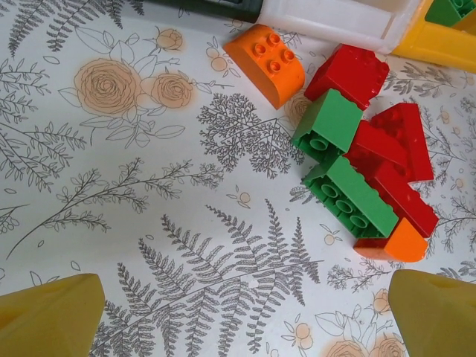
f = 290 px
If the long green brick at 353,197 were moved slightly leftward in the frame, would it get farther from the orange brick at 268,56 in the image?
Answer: no
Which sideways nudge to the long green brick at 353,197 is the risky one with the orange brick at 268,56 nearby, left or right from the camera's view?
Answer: left
